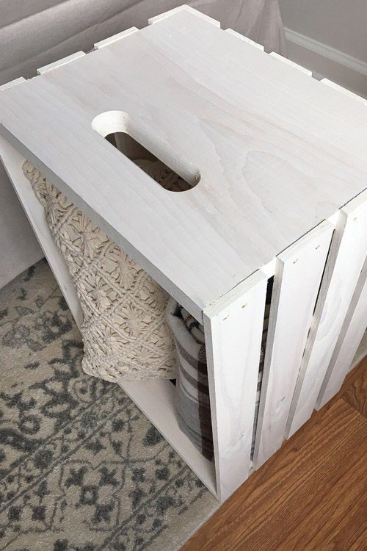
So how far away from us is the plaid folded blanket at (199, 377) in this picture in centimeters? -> 117.8
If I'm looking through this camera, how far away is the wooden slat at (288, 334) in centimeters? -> 106.2
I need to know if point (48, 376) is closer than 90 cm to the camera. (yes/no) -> no
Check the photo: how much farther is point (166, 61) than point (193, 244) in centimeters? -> 20.1
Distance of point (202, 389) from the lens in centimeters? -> 120.0
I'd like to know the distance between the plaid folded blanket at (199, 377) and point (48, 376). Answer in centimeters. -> 43.8
